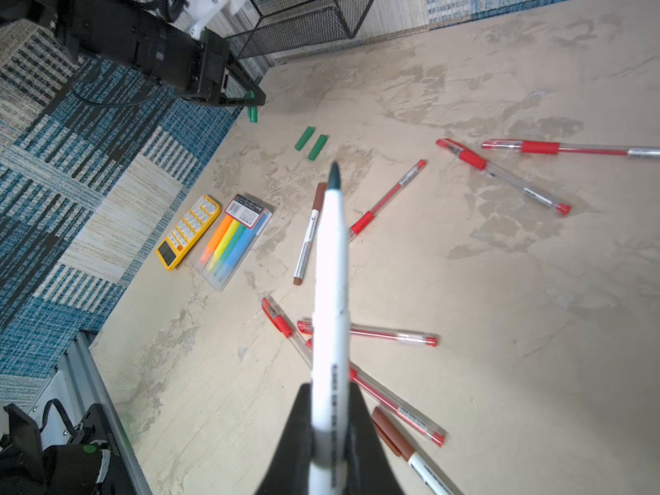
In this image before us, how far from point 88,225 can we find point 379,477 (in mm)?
715

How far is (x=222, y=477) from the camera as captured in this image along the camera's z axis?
0.295 m

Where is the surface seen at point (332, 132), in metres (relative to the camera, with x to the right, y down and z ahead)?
(0.004, -0.178, 0.460)

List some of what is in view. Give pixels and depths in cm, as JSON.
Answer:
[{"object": "white-barrelled pen", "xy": [331, 278], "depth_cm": 8.1}, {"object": "brown-capped pen", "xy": [396, 437], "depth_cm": 23.2}]

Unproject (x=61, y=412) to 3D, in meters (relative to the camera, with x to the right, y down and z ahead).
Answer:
(-0.424, 0.243, 0.437)

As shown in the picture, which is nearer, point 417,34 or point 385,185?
point 385,185

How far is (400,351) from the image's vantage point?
263 millimetres

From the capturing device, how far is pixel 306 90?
0.562 m

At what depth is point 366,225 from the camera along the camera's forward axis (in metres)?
0.344

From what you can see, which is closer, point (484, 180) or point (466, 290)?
point (466, 290)

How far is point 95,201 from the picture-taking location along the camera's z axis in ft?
1.838

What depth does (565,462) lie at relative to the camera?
185 mm

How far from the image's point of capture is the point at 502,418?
209 millimetres

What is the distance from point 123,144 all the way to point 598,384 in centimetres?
77.5

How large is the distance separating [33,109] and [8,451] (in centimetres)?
49.0

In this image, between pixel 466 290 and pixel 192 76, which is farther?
pixel 192 76

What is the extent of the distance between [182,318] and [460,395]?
0.402 m

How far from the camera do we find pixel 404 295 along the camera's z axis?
0.284 meters
